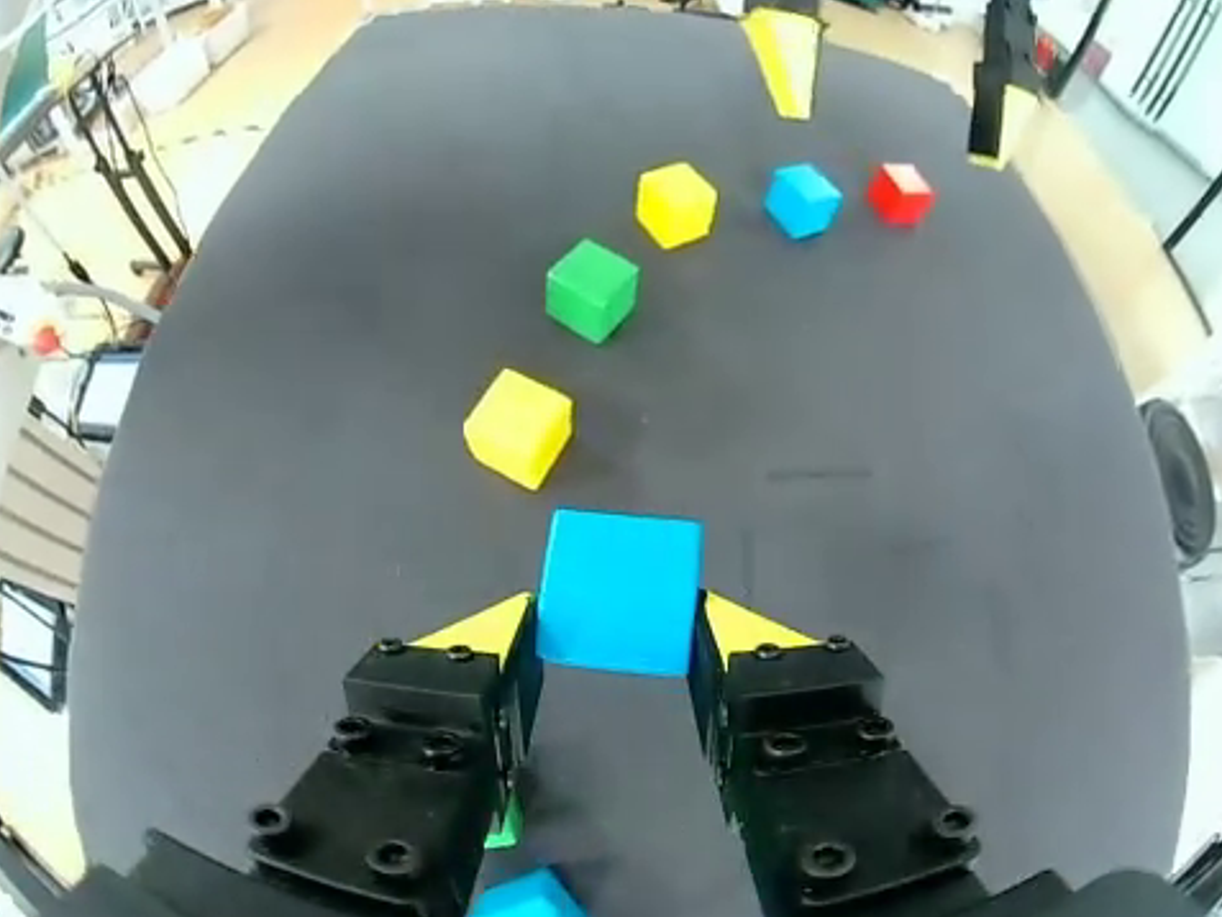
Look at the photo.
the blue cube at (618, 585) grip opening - 3.0cm
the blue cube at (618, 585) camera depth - 10.0cm
